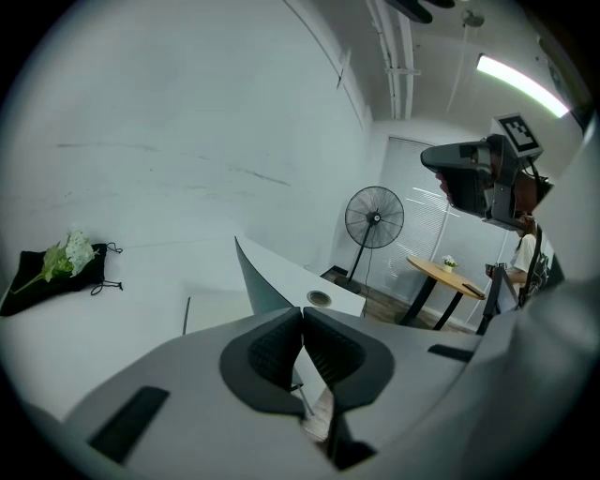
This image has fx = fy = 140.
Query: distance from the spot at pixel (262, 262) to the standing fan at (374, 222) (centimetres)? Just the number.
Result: 165
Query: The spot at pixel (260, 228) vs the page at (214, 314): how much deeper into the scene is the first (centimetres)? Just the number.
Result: 53
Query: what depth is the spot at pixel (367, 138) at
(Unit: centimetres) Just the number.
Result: 175
